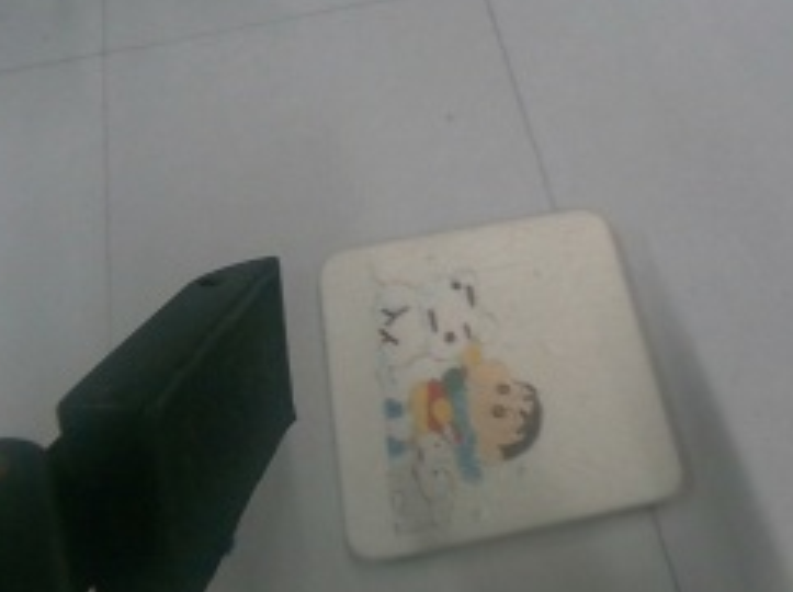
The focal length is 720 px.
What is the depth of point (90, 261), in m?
0.144
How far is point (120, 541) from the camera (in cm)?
6.5
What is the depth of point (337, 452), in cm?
12.4
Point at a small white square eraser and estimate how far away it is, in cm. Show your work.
Location: (505, 432)
Edges: (338, 411), (644, 347)
Apparent size = sqrt((644 - 338)^2 + (411 - 347)^2) = 313 px
Physical size: about 5.6 cm
Distance = focal length * physical size / apparent size = 720 * 5.6 / 313 = 12.9 cm
